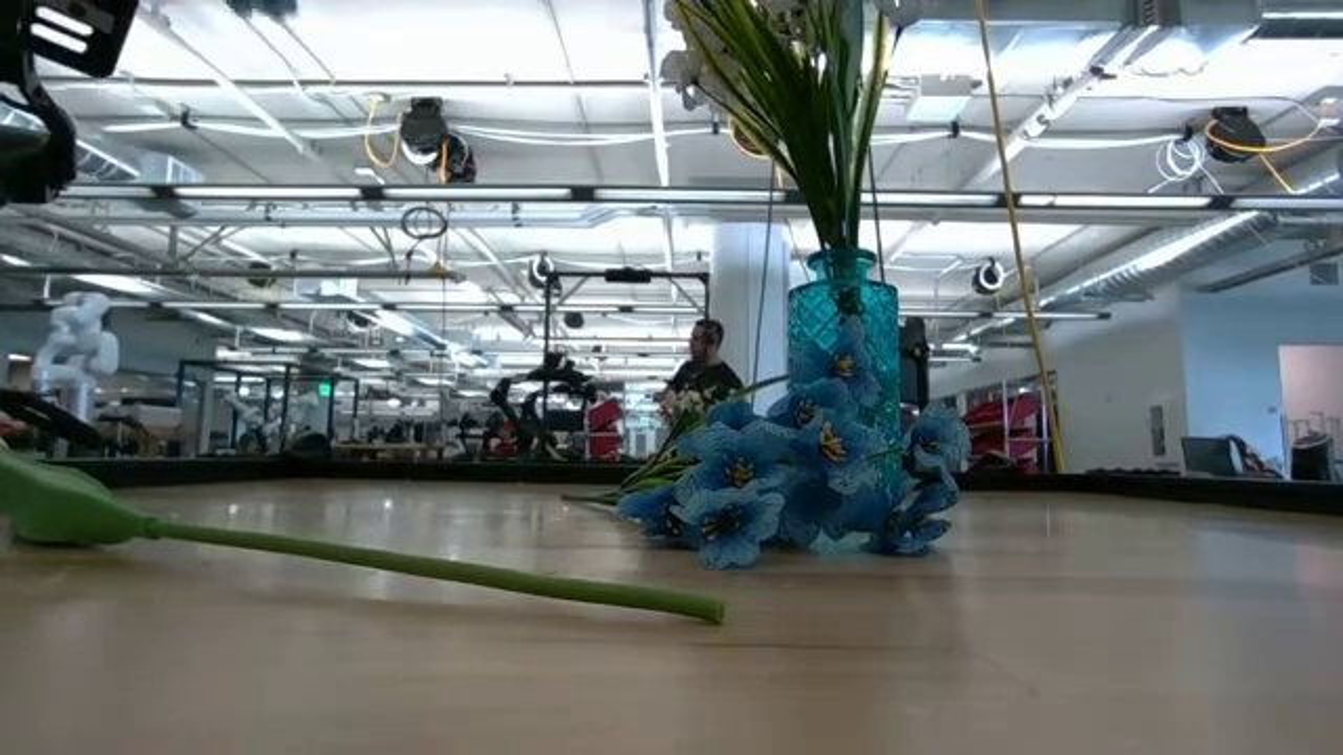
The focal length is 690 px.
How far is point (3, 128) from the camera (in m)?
0.549
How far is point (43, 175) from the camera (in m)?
0.557
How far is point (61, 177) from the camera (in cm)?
58.1
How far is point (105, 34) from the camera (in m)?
0.350
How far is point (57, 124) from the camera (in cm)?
56.0
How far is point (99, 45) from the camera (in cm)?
35.2
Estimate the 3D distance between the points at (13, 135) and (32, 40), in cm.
31.3
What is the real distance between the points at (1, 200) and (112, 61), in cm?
27.9
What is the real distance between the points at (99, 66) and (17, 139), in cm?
30.5
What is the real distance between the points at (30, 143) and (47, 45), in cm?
29.9
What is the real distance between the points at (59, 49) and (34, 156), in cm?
29.3
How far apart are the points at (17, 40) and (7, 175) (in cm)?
28.1
